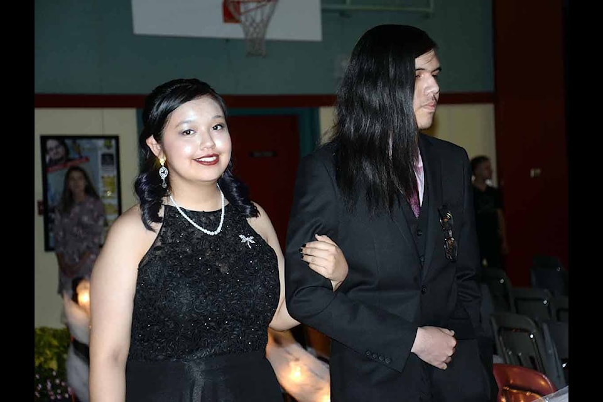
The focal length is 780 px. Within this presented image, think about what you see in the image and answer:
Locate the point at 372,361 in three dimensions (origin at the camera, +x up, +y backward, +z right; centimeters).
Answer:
(-42, -205, 18)

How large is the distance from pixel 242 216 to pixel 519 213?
7.47 m

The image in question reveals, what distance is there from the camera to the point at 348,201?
2.08 metres

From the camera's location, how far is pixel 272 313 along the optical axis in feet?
7.72

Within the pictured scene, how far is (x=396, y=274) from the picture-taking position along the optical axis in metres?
2.04

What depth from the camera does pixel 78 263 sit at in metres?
6.75

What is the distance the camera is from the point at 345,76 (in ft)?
7.11

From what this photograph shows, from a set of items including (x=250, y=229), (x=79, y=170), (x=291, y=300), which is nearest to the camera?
(x=291, y=300)

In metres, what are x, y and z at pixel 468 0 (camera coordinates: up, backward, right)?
(2.37, -9.23, 1.97)

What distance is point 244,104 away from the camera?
26.8 feet

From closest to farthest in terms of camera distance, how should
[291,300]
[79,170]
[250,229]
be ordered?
1. [291,300]
2. [250,229]
3. [79,170]

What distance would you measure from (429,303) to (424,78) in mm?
602

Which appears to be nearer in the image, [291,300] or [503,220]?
[291,300]

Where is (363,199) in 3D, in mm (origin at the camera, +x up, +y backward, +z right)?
(4, -2086, 167)

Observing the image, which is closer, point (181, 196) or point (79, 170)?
point (181, 196)

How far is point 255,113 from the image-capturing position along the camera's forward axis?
849 centimetres

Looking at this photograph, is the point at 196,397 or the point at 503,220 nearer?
the point at 196,397

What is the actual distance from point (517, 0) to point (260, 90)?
339 centimetres

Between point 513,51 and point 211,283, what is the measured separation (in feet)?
25.9

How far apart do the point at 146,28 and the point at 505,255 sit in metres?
4.83

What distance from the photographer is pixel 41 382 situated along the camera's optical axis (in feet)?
17.5

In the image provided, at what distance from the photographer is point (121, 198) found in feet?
25.0

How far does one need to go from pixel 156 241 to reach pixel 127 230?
0.09 meters
